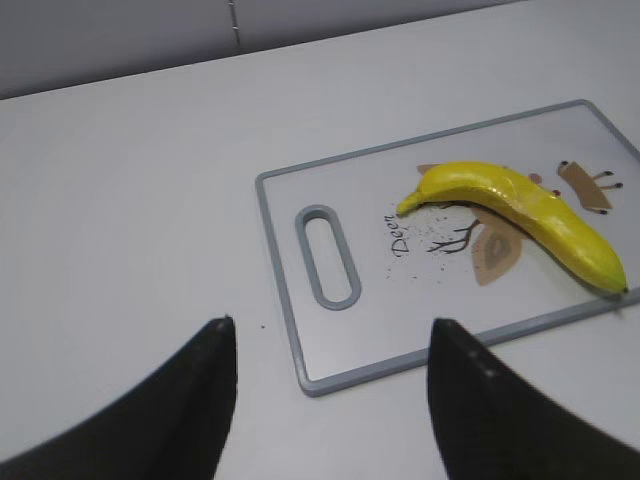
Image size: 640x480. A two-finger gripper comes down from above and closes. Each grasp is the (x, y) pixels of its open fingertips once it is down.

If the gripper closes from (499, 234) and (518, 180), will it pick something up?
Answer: Yes

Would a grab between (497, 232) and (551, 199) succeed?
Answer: Yes

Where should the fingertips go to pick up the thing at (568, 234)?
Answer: [[535, 277], [573, 203]]

